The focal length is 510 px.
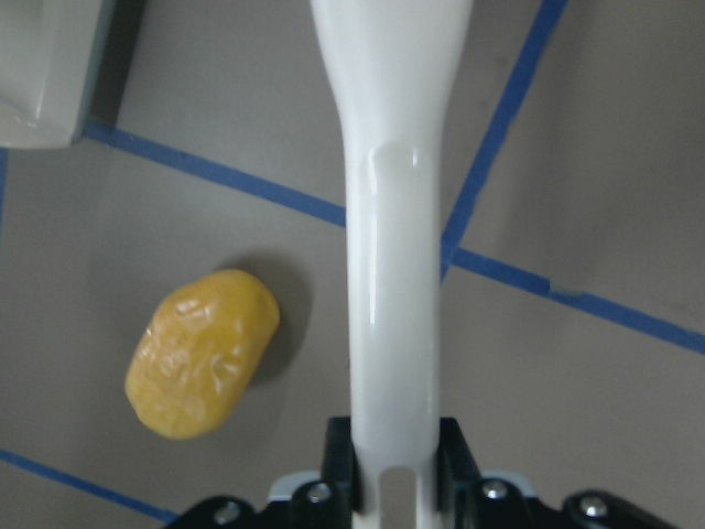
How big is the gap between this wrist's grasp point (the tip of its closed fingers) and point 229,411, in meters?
0.112

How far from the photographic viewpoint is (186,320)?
23.2 centimetres

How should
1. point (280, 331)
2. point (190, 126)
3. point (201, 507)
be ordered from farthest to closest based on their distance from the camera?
1. point (280, 331)
2. point (190, 126)
3. point (201, 507)

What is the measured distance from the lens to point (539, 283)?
0.255 meters

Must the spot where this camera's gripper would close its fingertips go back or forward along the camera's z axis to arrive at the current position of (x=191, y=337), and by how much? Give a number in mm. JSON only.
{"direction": "forward", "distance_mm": 69}

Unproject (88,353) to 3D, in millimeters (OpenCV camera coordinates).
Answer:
(-158, 52, 305)

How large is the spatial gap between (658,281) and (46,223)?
0.319 metres

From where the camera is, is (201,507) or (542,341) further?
(542,341)

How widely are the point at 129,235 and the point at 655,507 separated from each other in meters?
0.331

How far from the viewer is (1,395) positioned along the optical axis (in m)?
0.325

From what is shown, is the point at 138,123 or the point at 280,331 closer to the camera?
the point at 138,123

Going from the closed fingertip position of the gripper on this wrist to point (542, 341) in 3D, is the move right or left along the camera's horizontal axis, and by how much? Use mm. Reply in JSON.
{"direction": "right", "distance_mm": 85}

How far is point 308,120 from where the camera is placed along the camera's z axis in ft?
0.799

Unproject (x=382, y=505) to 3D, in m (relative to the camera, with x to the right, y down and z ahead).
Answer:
(0.007, 0.062, 0.131)

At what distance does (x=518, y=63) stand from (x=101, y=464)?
0.340 metres

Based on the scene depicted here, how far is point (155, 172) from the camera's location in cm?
26.2

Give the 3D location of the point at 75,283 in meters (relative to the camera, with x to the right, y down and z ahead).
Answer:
(-0.158, 0.010, 0.290)

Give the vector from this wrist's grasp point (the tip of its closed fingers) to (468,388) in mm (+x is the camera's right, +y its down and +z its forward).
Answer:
(50, 9, 119)

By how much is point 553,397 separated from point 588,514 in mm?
183

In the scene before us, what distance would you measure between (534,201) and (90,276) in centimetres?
24.1

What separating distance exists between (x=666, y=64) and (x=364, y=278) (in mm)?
183

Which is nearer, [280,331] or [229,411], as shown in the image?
[229,411]

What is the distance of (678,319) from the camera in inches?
9.89

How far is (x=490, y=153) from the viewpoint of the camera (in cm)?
23.8

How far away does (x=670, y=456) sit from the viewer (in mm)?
277

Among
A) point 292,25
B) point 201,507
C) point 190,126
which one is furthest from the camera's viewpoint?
point 190,126

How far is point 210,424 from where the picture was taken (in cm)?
24.4
